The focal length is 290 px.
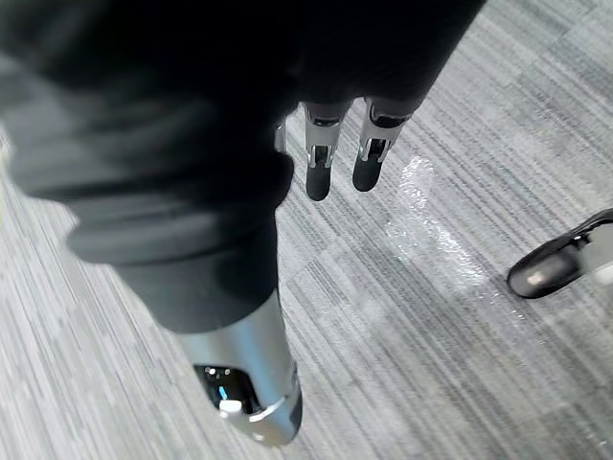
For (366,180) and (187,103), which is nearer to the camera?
(187,103)

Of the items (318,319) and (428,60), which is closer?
(428,60)

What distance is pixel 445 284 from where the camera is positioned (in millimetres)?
507

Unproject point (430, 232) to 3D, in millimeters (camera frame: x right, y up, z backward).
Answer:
(237, 17, -522)

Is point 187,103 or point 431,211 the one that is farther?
point 431,211

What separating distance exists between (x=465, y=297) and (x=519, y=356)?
116 millimetres

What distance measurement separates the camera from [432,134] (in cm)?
53.2

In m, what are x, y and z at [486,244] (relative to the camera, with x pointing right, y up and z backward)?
(0.315, -0.005, -0.489)

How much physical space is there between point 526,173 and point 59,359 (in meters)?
1.44

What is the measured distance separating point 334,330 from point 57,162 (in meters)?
0.57

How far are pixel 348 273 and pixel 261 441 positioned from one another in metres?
0.48

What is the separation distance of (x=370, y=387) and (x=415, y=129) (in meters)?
0.49

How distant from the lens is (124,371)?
833mm

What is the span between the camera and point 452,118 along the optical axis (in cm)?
52.2

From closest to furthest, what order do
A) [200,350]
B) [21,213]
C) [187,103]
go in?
[187,103], [200,350], [21,213]

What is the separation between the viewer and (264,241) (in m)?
0.06

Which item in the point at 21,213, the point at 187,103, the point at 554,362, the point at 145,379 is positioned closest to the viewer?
the point at 187,103

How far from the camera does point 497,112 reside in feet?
1.63

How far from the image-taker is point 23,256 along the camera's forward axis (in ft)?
3.88

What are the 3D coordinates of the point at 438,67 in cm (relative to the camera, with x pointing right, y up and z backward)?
(3.1, 3.9, -6.4)

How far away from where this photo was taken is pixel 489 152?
0.50 m

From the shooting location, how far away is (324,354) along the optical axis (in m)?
0.58

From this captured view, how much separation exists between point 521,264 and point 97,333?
1105 millimetres
